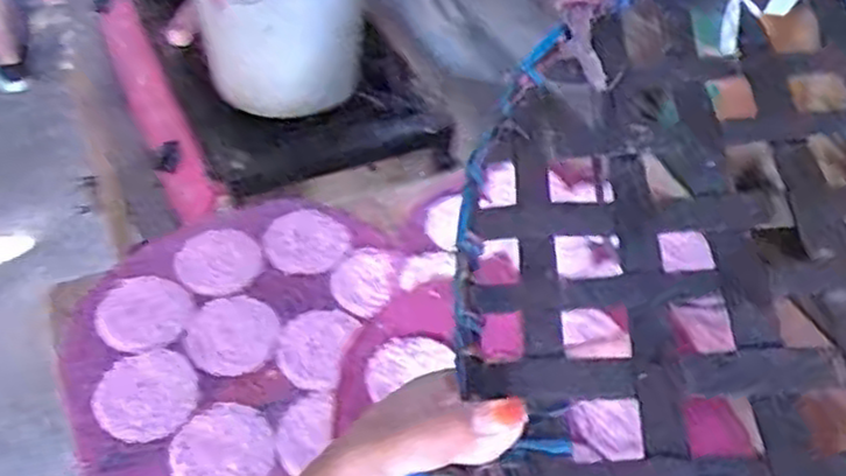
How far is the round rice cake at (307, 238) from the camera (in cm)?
81.6
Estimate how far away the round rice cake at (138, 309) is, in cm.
74.4
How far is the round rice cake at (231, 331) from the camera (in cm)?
73.7
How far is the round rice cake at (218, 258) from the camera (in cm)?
79.6
